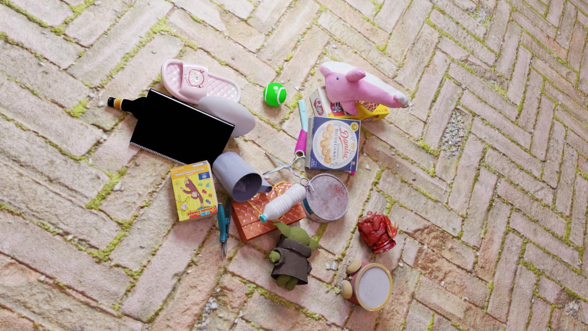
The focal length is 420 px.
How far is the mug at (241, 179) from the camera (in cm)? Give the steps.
Opposite edges: (222, 153), (264, 192)
Actual size ≈ 14.1 cm
Size in the image = √((264 - 222)² + (192 - 153)²) = 57 px
Depth = focal length × actual size / size in the image = 420 × 14.1 / 57 = 103.9 cm
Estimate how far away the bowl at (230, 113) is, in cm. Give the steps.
Opposite edges: (205, 96), (249, 132)
Actual size ≈ 14.0 cm
Size in the image = √((249 - 205)² + (132 - 96)²) = 57 px
Depth = focal length × actual size / size in the image = 420 × 14.0 / 57 = 103.2 cm
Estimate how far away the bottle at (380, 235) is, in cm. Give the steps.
Opposite edges: (367, 212), (392, 247)
Actual size ≈ 11.8 cm
Size in the image = √((392 - 367)² + (247 - 212)²) = 43 px
Depth = focal length × actual size / size in the image = 420 × 11.8 / 43 = 115.3 cm
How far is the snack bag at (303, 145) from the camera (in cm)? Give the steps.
Opposite edges: (296, 144), (355, 171)
Actual size ≈ 18.8 cm
Size in the image = √((355 - 296)² + (171 - 144)²) = 65 px
Depth = focal length × actual size / size in the image = 420 × 18.8 / 65 = 121.5 cm
